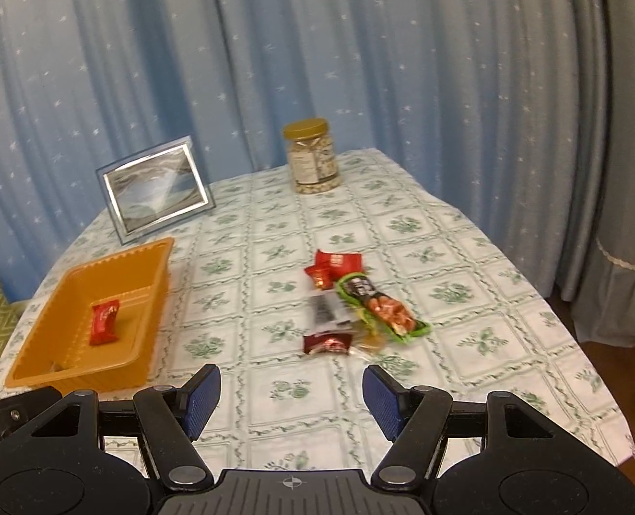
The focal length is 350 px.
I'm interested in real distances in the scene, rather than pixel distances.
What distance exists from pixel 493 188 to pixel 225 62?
926mm

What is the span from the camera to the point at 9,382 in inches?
11.33

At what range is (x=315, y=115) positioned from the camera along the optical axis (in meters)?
0.911

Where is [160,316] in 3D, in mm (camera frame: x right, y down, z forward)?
(-211, 78, 447)

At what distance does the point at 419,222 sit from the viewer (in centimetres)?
55.0

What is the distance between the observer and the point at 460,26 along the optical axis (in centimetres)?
76.2

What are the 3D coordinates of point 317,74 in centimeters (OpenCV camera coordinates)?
(0.7, -47.6, 84.8)

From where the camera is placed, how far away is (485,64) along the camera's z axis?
34.08 inches

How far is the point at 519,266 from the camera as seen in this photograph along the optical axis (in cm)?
132.1

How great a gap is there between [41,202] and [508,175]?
156.1 cm

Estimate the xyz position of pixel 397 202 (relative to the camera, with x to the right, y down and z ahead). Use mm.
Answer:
(138, -96, 605)

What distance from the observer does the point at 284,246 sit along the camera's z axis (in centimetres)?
55.8

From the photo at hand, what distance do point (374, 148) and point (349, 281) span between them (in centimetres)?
63.8

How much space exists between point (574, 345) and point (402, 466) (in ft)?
1.147

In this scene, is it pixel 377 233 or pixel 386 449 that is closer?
pixel 386 449

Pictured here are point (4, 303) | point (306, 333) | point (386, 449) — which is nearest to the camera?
point (386, 449)

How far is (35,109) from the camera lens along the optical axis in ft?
2.380

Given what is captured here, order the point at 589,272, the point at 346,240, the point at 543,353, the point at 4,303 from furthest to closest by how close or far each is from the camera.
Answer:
the point at 589,272
the point at 4,303
the point at 346,240
the point at 543,353

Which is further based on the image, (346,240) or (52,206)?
(52,206)

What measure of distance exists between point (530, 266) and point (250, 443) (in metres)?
1.400

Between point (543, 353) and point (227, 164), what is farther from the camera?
point (227, 164)

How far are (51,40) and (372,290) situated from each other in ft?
3.381

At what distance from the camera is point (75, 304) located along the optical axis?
0.478 m
